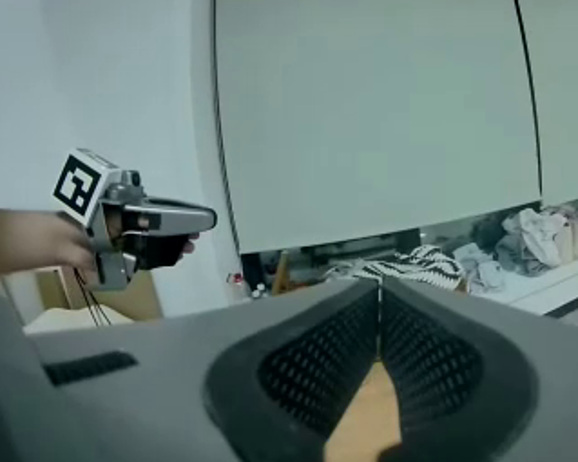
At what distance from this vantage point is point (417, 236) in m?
1.397

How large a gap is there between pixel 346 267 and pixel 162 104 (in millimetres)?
1046

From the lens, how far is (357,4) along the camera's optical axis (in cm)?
104.2

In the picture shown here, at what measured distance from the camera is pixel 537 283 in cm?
114.8

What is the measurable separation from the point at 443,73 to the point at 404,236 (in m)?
0.919

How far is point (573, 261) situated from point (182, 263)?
2.066 meters

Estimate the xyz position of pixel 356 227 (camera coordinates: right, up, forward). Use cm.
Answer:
(32.8, 1.1, 138.2)

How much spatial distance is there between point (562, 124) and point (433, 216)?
3.419ft

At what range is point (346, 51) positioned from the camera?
3.702ft

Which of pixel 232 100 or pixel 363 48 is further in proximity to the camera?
pixel 232 100

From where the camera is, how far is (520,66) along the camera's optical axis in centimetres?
96.9

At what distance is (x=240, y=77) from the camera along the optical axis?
49.27 inches

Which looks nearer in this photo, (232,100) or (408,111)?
(408,111)

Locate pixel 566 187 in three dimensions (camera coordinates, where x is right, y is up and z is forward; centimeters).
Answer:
(166.8, 15.3, 113.8)

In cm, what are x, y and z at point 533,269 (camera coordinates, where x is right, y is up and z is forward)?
(125.0, -29.7, 113.4)

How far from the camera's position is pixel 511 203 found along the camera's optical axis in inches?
48.20

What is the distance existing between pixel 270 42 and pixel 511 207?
1698 millimetres

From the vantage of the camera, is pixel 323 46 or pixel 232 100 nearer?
pixel 323 46

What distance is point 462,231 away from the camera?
170.1cm

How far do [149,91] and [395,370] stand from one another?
1.396 metres

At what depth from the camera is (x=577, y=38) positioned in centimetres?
81.1
